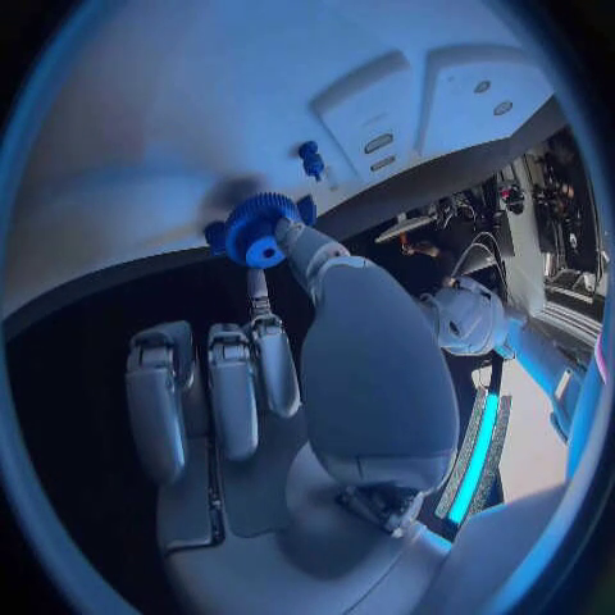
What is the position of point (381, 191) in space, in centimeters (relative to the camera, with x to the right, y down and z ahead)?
(12.2, -14.4, 22.9)

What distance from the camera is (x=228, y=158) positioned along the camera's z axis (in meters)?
0.080

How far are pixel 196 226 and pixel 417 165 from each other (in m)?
0.254

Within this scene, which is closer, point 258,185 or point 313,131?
point 313,131

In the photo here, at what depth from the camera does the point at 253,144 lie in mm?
78

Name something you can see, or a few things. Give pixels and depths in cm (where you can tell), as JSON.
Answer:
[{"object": "gear", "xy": [260, 228]}, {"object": "small blue peg", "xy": [311, 158], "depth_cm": 9.7}]

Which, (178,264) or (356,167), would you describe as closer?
(356,167)

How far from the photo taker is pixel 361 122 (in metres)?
0.076

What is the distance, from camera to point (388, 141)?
0.098 meters

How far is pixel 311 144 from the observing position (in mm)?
94

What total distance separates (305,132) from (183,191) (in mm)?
80

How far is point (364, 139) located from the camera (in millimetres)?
92

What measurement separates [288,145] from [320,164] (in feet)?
0.076

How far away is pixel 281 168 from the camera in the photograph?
0.362 feet

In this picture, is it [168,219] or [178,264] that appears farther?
[178,264]

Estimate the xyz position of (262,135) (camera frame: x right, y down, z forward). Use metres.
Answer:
(-0.022, -0.074, 0.075)

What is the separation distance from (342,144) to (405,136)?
0.058 meters

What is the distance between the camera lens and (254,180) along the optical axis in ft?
0.363
